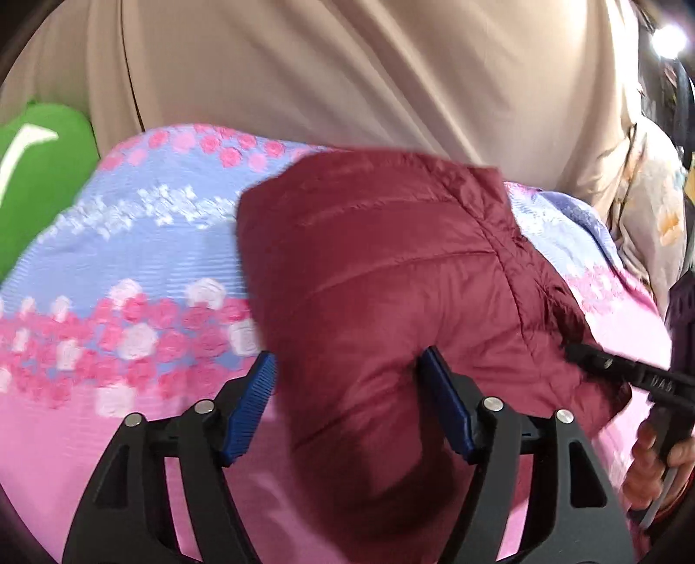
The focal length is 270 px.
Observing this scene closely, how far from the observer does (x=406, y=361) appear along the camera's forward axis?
122 millimetres

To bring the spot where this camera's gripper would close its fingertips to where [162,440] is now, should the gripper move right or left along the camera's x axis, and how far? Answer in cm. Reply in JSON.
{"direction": "left", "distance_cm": 5.7}

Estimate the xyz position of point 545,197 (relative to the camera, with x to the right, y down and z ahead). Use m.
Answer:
(0.515, -0.225, 0.526)

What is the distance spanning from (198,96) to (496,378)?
0.48 meters

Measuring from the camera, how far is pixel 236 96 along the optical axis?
0.995 feet

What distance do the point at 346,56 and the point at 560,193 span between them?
1.955 feet

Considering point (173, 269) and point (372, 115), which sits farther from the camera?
point (372, 115)

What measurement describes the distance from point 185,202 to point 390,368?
309 mm

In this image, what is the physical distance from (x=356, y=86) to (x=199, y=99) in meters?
0.24

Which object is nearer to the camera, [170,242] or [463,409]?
[463,409]

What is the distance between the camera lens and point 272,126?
1.168 ft

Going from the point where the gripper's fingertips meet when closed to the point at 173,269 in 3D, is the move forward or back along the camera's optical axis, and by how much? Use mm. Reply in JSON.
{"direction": "forward", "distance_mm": 94}

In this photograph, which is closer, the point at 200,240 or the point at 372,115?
the point at 200,240

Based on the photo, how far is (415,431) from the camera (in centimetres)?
10.0

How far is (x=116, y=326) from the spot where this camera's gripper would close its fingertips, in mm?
199

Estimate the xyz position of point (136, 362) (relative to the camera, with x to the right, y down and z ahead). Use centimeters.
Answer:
(-15.8, 5.9, 15.1)

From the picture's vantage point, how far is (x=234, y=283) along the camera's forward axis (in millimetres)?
236

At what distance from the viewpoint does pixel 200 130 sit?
309 millimetres

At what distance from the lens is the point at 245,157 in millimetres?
347

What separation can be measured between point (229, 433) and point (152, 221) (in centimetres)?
29.8

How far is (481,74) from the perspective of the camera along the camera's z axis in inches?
12.16

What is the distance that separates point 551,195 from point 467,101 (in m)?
0.37

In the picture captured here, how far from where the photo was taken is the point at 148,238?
0.24 m

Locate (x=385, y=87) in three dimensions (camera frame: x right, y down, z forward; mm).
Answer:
(61, -304, 330)

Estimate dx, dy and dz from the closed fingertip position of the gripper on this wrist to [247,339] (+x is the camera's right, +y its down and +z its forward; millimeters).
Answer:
(-76, 8, 66)

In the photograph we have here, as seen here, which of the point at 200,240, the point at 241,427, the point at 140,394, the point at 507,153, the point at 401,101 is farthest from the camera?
the point at 507,153

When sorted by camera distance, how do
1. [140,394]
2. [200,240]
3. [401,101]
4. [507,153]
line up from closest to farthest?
1. [140,394]
2. [200,240]
3. [401,101]
4. [507,153]
